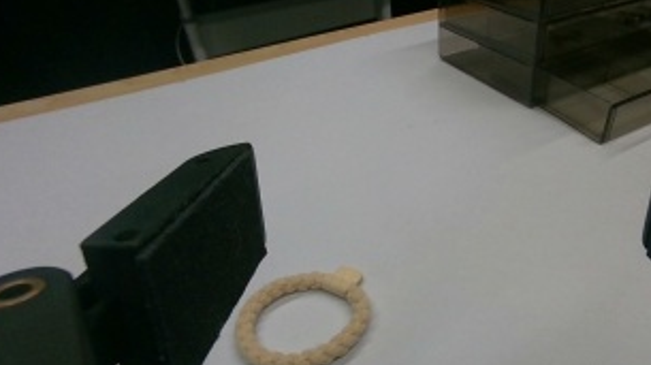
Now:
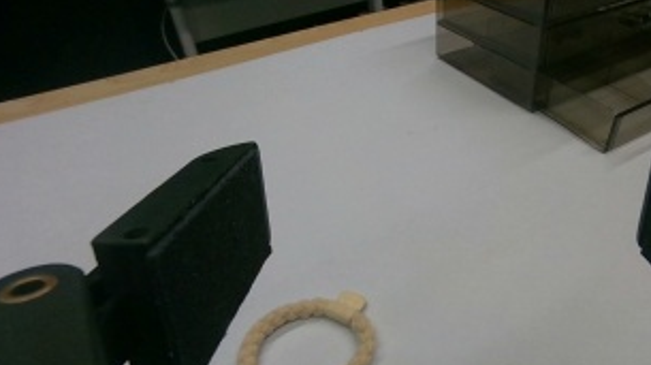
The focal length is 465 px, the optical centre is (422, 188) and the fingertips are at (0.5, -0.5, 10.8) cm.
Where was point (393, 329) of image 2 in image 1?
[389, 303]
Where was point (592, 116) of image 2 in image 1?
[590, 110]
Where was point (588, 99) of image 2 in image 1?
[586, 94]
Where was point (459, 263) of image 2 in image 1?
[456, 245]
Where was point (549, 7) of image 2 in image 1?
[545, 3]
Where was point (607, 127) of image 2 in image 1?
[603, 118]
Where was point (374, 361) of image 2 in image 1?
[369, 330]
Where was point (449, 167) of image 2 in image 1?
[448, 158]
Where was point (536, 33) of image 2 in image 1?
[534, 29]
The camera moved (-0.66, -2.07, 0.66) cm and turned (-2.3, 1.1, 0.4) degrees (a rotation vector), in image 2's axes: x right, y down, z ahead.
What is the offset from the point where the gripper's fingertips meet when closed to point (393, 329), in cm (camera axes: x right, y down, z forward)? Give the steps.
Match in image 1: (389, 303)
Lens distortion: small
With the camera's turn undone = (389, 303) rotated by (2.3, -1.1, -0.4) degrees = (381, 284)
Disparity in y = 284 - 329 = -45 px
Pixels from centre = 284 - 188 = 96 px
Depth = (focal length * move down - pixels from centre * move ahead) / disparity = (465 * (-2.07) - 96 * 0.66) / (-45) = (-962.55 - 63.36) / (-45) = -1025.91 / (-45) = 22.8 cm
Right of the camera = (x - centre x) * depth / focal length = (393 - 422) * 22.8 / 465 = -1.4 cm
Down from the camera = (y - centre y) * depth / focal length = (329 - 188) * 22.8 / 465 = 6.9 cm
Offset = (right, down, depth) - fingertips = (-1.4, 6.9, 22.8) - (0.5, -0.5, 10.8) = (-1.9, 7.4, 12.0) cm
If I closed now, would that point be between the fingertips? no
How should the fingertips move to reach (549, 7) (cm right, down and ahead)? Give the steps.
Match in image 1: (545, 3)
Lens distortion: small
With the camera's turn undone = (545, 3) rotated by (2.3, -1.1, -0.4) degrees = (536, -19)
Disparity in y = -19 - 7 = -26 px
Pixels from centre = -19 - 188 = -207 px
Depth = (focal length * move down - pixels from centre * move ahead) / disparity = (465 * (-2.07) - (-207) * 0.66) / (-26) = (-962.55 - (-136.62)) / (-26) = -825.93 / (-26) = 31.8 cm
Right of the camera = (x - centre x) * depth / focal length = (549 - 422) * 31.8 / 465 = 8.7 cm
Down from the camera = (y - centre y) * depth / focal length = (7 - 188) * 31.8 / 465 = -12.4 cm
Offset = (right, down, depth) - fingertips = (8.7, -12.4, 31.8) - (0.5, -0.5, 10.8) = (8.2, -11.9, 21.0) cm
If I closed now, would that point be between the fingertips? no
